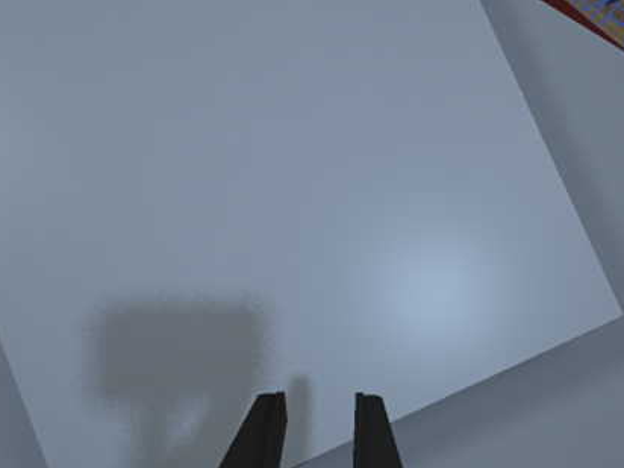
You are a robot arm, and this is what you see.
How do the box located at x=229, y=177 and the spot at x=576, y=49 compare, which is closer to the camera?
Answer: box located at x=229, y=177
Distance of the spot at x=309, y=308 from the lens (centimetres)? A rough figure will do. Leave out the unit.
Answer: 21
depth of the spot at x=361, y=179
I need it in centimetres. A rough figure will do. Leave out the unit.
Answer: 21
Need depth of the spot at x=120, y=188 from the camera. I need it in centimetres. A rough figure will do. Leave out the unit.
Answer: 22
